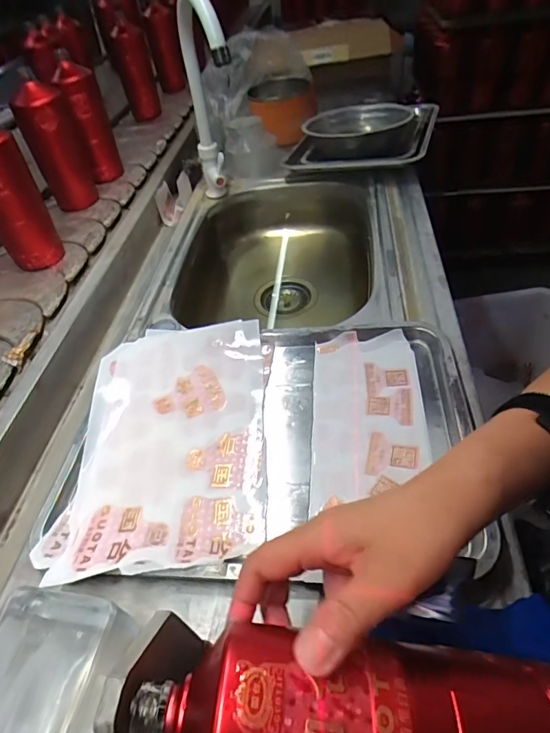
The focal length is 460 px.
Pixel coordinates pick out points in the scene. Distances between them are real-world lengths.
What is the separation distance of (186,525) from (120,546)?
0.185 feet

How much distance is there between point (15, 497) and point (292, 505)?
0.953 ft

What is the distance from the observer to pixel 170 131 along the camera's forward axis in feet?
3.44

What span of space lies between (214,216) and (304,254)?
18.3 cm

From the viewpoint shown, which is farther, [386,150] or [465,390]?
[386,150]

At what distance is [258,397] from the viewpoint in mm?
495

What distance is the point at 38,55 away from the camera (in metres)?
1.05

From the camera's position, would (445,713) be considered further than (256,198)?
No

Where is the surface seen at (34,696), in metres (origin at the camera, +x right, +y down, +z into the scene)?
(-0.153, 0.210, 0.291)

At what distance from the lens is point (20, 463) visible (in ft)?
1.56

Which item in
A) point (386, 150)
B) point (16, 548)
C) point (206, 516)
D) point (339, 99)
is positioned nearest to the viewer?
point (206, 516)

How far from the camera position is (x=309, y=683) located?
200mm

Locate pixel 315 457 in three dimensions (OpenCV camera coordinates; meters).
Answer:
(0.038, 0.086, 0.432)

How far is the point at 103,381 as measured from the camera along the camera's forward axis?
0.52 m

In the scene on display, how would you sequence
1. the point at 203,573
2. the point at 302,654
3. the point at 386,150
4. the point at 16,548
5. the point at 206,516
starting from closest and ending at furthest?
the point at 302,654, the point at 203,573, the point at 206,516, the point at 16,548, the point at 386,150

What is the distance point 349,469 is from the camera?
1.376ft

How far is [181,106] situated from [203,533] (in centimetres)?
107.3

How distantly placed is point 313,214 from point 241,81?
33.6 cm

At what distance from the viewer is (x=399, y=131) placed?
2.830ft

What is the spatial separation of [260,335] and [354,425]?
16.4cm

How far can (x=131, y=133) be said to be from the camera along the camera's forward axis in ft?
3.49

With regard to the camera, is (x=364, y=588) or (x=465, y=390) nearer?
(x=364, y=588)

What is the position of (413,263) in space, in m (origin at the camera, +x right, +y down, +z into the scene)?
(0.193, -0.144, 0.638)
